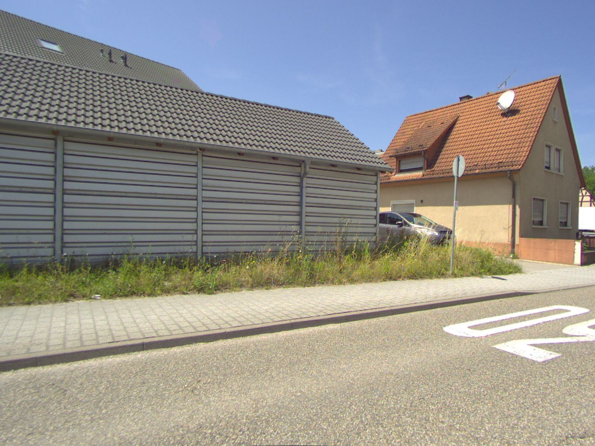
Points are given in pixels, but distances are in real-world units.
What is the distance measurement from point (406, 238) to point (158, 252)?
6.63 meters

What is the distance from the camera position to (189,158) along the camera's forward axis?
326 inches

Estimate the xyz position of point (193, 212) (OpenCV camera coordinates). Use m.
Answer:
(-2.38, -0.22, 8.32)

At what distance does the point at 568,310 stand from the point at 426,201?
14.4 m

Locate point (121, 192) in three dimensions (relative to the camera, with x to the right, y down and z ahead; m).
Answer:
(-3.68, -0.61, 7.60)

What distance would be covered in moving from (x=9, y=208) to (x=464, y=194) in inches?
730

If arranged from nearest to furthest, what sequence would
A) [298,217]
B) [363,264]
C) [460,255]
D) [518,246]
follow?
[363,264] → [298,217] → [460,255] → [518,246]

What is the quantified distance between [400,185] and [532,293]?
14.2 m

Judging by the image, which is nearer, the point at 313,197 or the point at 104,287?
the point at 104,287

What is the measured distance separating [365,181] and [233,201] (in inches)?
166

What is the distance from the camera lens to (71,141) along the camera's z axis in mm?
7087

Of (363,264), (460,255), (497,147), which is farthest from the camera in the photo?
(497,147)

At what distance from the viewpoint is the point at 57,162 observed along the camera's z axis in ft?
22.9

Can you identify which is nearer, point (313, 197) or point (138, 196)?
point (138, 196)

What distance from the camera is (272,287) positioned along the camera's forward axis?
7.52 m

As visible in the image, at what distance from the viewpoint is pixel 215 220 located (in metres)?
8.66

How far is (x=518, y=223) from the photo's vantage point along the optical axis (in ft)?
56.5

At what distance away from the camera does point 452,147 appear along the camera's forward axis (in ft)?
68.1

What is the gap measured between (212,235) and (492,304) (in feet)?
20.0

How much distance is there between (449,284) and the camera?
860 centimetres

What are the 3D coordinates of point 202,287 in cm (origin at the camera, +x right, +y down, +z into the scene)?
(-181, 117, 693)

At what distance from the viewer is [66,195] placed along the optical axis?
7.06 m

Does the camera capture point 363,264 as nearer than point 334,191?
Yes
